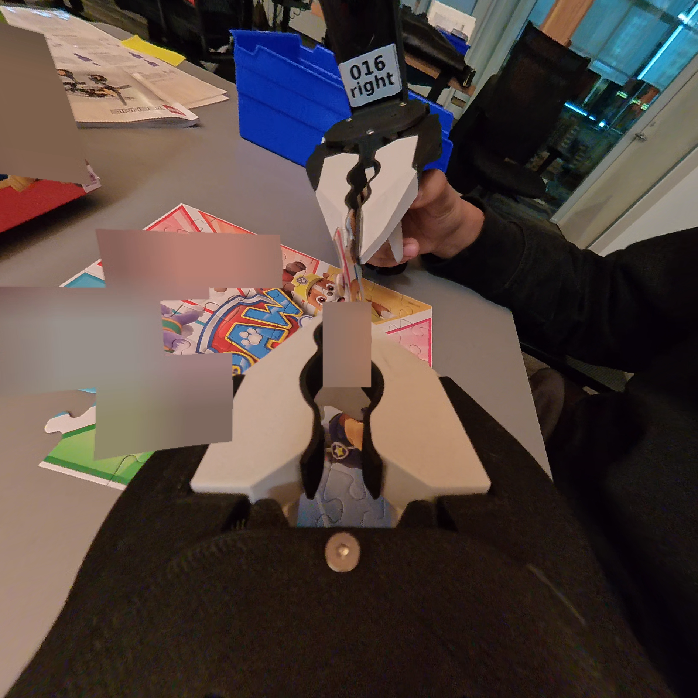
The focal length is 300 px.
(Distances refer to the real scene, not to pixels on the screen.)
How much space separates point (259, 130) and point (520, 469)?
1.600ft

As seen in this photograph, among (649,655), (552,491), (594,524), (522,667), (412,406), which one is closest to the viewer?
(522,667)

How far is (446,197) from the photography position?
237 millimetres

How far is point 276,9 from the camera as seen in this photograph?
2890 millimetres

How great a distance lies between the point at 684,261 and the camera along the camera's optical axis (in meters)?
0.29

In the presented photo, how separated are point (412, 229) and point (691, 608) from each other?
31.7cm

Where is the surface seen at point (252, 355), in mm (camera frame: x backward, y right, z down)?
(-205, -67, 5)

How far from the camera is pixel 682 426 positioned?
225mm

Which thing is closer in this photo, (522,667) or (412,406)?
(522,667)

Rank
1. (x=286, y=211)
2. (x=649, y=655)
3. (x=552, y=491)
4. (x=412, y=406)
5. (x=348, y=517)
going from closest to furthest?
(x=552, y=491) < (x=412, y=406) < (x=348, y=517) < (x=649, y=655) < (x=286, y=211)

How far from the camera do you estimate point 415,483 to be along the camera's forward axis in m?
0.07

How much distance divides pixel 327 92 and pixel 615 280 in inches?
15.39

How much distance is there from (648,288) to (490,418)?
35.6 centimetres

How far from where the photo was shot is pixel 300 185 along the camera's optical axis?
38.5 cm

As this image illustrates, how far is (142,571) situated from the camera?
0.05m

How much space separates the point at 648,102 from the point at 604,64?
900 millimetres

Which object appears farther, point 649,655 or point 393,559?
point 649,655

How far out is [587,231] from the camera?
288.7 cm

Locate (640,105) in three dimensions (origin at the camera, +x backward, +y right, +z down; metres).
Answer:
(-3.315, 3.233, -2.698)

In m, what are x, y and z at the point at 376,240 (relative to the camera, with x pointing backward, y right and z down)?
(-0.150, 0.014, -0.054)

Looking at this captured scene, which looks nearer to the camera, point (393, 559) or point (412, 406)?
point (393, 559)

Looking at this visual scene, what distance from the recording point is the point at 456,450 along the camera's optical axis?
7.2cm

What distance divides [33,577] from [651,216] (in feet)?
11.05
